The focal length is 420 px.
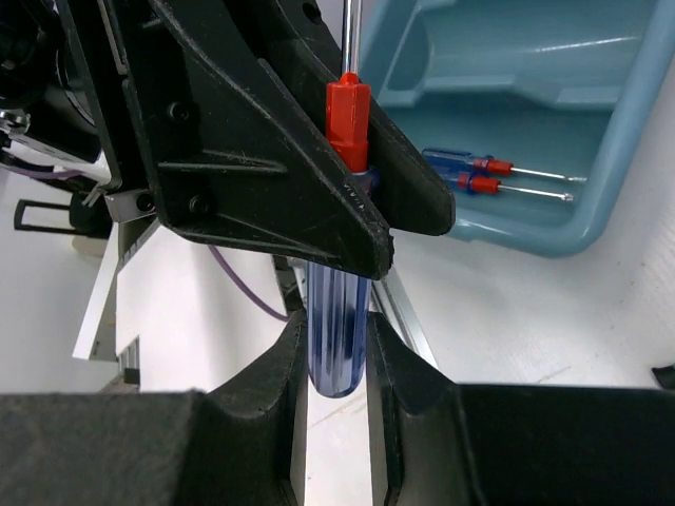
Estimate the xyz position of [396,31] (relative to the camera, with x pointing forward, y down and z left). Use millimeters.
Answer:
(463, -253, -60)

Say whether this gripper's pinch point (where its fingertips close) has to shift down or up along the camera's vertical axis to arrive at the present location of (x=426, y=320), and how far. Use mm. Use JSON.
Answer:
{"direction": "down", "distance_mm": 41}

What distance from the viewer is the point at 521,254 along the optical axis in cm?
36.9

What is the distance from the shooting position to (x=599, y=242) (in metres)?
0.330

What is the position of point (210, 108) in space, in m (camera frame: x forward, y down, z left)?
(0.120, -0.043, 0.038)

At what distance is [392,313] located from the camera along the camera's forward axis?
43.9 centimetres

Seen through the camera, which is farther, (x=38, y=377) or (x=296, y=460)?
(x=38, y=377)

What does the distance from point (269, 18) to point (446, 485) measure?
0.445 ft

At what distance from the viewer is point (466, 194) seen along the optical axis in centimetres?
40.8

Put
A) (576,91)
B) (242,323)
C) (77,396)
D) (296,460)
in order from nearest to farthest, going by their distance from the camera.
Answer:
1. (77,396)
2. (296,460)
3. (576,91)
4. (242,323)

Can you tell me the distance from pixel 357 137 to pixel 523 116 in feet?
1.000

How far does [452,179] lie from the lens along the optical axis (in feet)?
1.341

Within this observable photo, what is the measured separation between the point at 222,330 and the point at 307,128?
56.4 cm

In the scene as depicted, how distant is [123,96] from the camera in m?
0.129

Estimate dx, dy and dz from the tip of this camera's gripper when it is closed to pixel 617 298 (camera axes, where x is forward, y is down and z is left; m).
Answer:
(0.163, 0.009, -0.210)

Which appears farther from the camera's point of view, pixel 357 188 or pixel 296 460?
pixel 357 188

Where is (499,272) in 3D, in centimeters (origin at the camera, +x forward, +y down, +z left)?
(37.7, 1.5, -14.3)

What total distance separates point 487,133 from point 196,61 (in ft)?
1.149

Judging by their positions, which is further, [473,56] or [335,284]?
[473,56]

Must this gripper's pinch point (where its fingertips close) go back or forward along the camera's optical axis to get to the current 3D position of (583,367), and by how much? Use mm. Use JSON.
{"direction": "forward", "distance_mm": 165}

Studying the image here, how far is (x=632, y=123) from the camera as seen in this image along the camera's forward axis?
9.99 inches

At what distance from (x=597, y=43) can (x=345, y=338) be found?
0.388 metres

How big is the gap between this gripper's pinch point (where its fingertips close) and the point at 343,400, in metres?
0.320

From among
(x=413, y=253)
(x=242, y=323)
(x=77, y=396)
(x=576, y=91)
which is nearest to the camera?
(x=77, y=396)

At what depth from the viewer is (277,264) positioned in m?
0.587

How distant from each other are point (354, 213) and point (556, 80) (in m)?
0.372

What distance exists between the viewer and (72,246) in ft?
7.052
